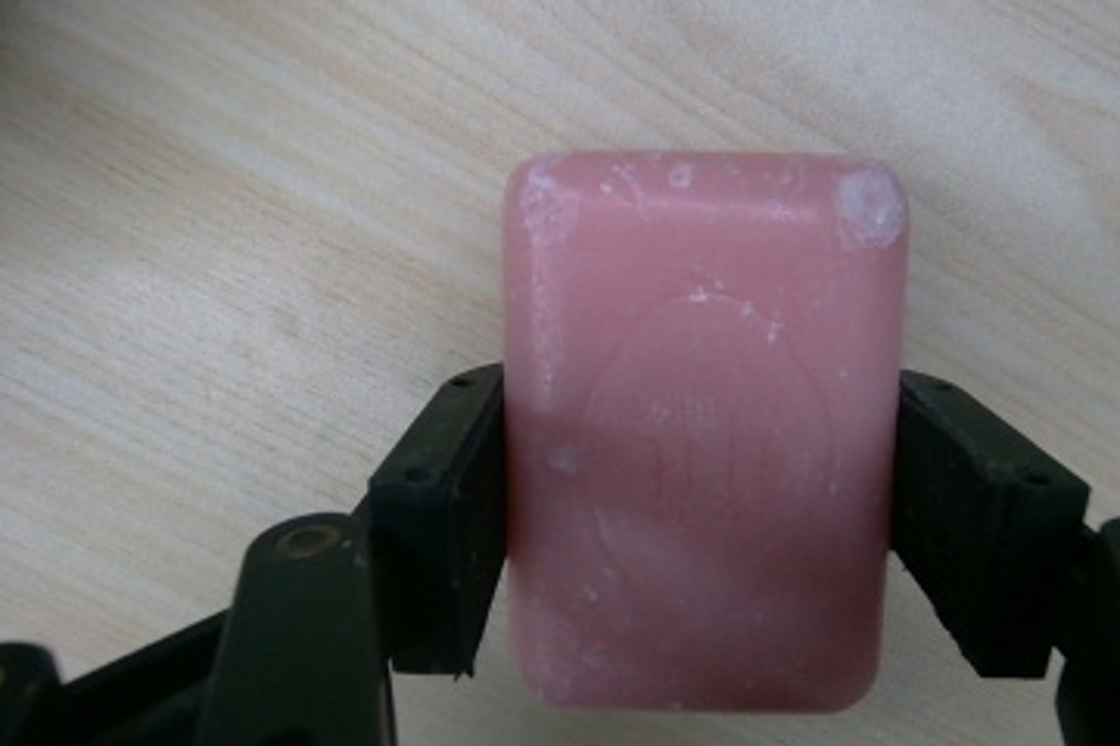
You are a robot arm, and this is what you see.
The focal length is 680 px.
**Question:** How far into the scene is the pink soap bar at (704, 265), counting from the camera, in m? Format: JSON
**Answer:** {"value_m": 0.077}

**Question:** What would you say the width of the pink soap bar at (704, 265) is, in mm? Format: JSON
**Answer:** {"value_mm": 47}

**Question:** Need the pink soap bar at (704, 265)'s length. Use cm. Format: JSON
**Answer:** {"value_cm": 6.8}

